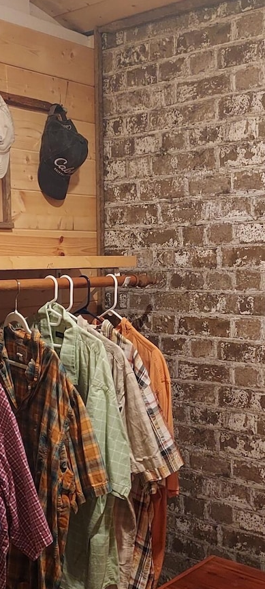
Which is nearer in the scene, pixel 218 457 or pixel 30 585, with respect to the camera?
pixel 30 585

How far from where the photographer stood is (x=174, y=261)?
2.49 m

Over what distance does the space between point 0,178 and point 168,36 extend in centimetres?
82

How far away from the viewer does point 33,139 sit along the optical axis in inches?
95.6

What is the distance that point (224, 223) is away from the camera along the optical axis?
2.36m

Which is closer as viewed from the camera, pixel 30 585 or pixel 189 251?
pixel 30 585

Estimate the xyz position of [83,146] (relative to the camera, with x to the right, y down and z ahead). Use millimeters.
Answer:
(-170, -513, 2435)

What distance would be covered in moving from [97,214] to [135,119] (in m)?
0.38

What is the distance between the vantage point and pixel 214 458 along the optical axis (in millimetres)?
2394

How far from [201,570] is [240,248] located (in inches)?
40.6

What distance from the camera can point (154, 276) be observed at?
255 centimetres

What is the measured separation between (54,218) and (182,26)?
800 mm

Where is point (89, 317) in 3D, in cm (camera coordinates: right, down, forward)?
(-14, 8, 229)

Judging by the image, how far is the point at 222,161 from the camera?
92.7 inches

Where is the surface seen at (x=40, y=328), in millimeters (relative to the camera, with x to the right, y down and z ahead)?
(-267, 99, 2027)

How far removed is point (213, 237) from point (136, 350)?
49 cm

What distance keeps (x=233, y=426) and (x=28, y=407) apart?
776 mm

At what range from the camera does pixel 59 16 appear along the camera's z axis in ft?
8.38

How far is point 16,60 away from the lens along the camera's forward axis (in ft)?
7.73

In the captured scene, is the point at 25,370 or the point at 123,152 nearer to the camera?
the point at 25,370

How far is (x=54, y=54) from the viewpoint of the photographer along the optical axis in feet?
8.22
